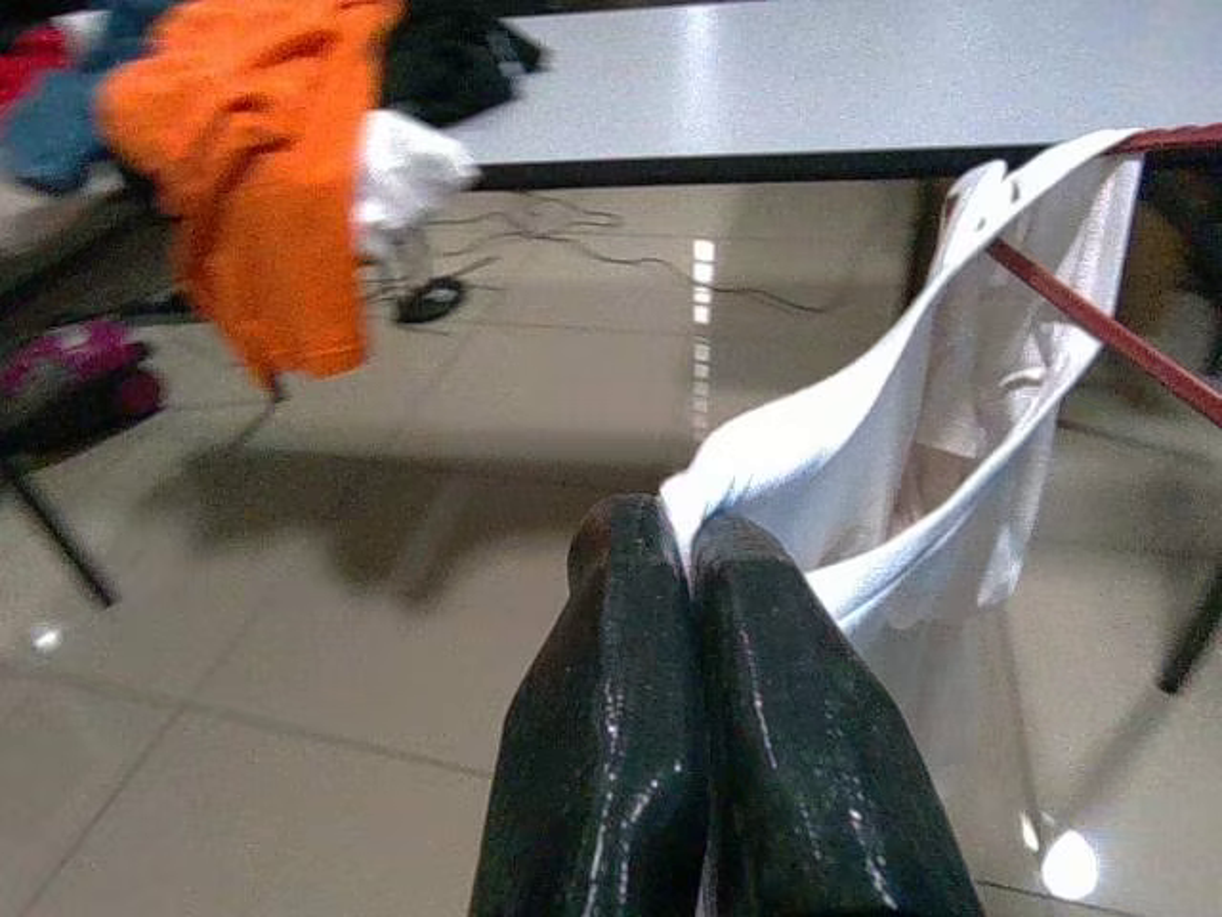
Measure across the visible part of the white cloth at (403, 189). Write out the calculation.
True span ≈ 7.8 cm
Opposite edges: (361, 143), (427, 215)
Apparent span = sqrt((427 - 361)^2 + (215 - 143)^2) = 98 px
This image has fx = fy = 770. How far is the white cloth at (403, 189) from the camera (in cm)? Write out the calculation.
Distance = focal length * true span / apparent span = 770 * 7.8 / 98 = 61.3 cm
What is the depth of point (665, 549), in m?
0.082
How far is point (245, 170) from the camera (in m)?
0.633
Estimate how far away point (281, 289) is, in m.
0.672
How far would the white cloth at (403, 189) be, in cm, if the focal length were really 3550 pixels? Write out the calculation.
Distance = focal length * true span / apparent span = 3550 * 7.8 / 98 = 282.6 cm
